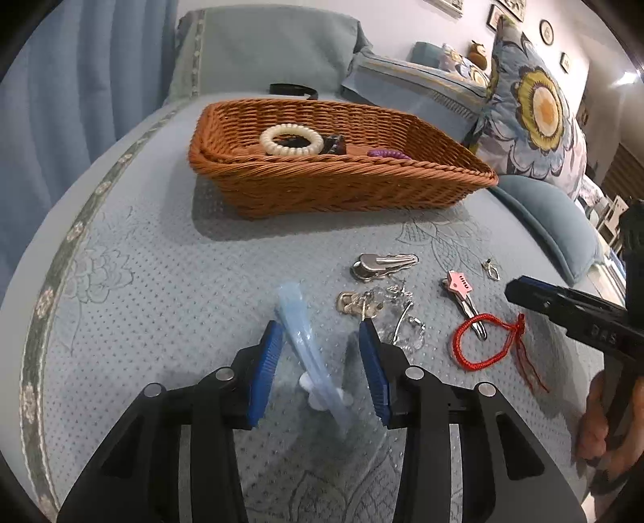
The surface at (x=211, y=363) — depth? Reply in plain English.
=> Measured from the camera, the surface at (x=211, y=363) is 10.9 centimetres away.
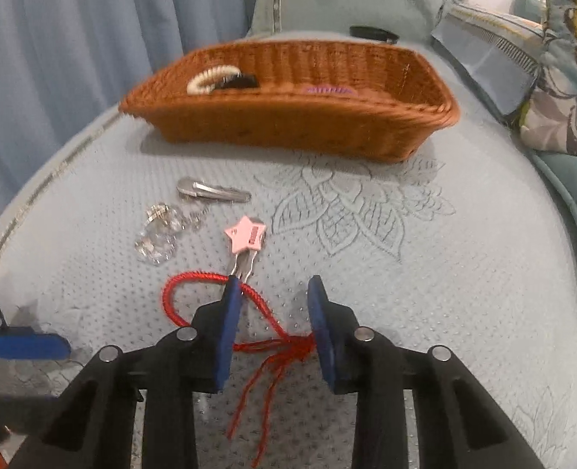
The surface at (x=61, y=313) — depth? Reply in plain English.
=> Measured from the camera, the surface at (x=61, y=313) is 12.8 centimetres away.
